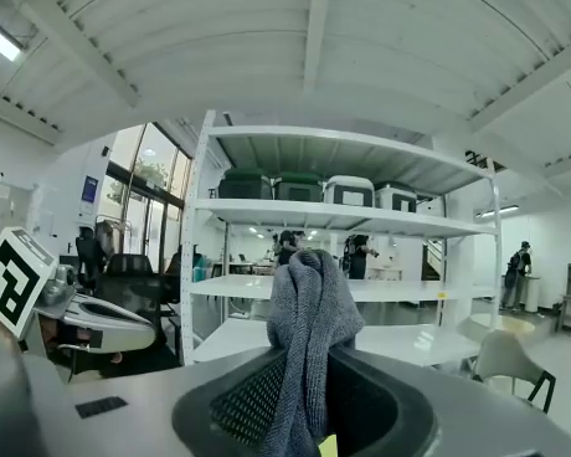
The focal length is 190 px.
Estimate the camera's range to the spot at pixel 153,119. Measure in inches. 71.6 inches
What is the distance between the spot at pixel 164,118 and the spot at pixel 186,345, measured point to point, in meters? 2.218 meters
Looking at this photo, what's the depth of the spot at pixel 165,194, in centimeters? 551.2 centimeters
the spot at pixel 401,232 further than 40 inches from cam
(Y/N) Y
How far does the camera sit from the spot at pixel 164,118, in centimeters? 179.8 centimeters
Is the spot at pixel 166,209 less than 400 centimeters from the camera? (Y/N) N
